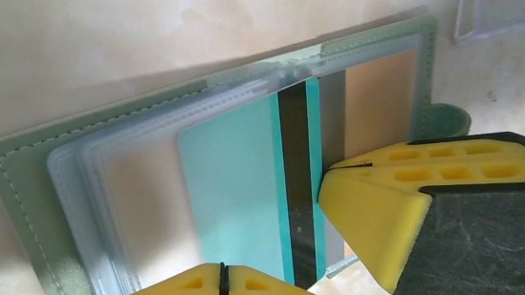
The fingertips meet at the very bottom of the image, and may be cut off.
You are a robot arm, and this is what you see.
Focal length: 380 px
Shift the hand to face the teal card at <233, 191>: how much over and up or down? Reply in plain English.
The in-plane displacement between the gripper axis and the teal card at <233, 191> amounts to 3 mm right and 4 mm up.
If I'm the end effector, what's the offset to the card holder at <29, 191> from my fingertips? Reply in plain English.
Your fingertips get to the card holder at <29, 191> if you move the hand 48 mm left, 22 mm up and 8 mm forward.
How far does the arm still need to advance before the fingertips are even with the teal card at <233, 191>? Reply in plain English.
The forward distance from the fingertips along the gripper's pointing direction to the teal card at <233, 191> is 36 mm.
